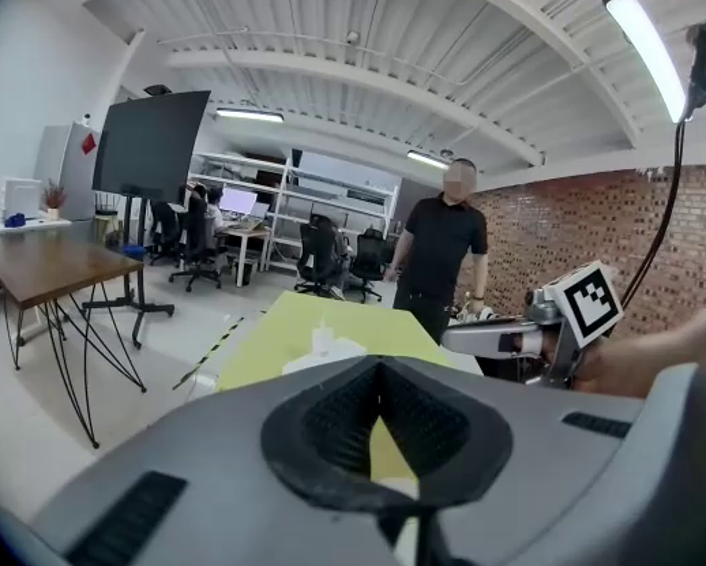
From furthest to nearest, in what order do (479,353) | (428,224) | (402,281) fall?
(402,281)
(428,224)
(479,353)

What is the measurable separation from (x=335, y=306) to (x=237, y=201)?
2.903 metres

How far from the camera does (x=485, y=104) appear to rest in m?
1.573

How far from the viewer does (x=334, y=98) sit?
230.8 cm

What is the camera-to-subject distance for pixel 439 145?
2.909 m

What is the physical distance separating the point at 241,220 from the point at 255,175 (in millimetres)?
1988

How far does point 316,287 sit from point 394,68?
2.819m

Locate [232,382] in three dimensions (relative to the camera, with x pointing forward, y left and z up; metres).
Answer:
(0.364, 0.236, -0.197)

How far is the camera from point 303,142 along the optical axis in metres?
3.379

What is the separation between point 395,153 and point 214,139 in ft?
12.099

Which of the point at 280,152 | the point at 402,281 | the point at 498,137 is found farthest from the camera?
the point at 280,152

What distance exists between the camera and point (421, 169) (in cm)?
363.8

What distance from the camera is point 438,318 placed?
45.35 inches

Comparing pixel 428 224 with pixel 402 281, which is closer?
pixel 428 224

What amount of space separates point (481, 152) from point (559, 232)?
1.891 m

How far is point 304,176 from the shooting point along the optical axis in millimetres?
3436

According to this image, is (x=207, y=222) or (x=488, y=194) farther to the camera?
(x=488, y=194)

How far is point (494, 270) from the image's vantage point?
9.460 ft

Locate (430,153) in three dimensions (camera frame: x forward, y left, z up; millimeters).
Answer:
(3299, -1444, 2476)

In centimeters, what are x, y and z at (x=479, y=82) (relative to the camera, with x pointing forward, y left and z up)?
(129.5, -125.8, 205.4)

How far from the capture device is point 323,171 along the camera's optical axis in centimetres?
529.6

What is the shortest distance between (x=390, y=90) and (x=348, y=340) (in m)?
2.492

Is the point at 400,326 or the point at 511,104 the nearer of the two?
the point at 400,326
